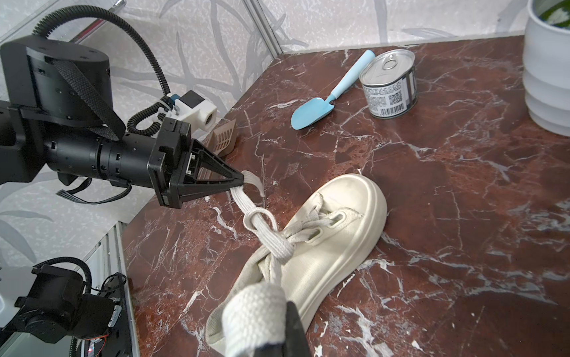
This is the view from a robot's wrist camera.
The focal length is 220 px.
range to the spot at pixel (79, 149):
8.9 inches.
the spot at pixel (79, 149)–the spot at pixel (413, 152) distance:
15.7 inches.
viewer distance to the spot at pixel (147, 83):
24.2 inches.
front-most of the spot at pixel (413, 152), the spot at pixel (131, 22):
The spot at pixel (413, 152).
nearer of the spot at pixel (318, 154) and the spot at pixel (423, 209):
The spot at pixel (423, 209).
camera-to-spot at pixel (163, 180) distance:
9.6 inches.
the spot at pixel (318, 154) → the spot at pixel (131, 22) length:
22.4 inches.
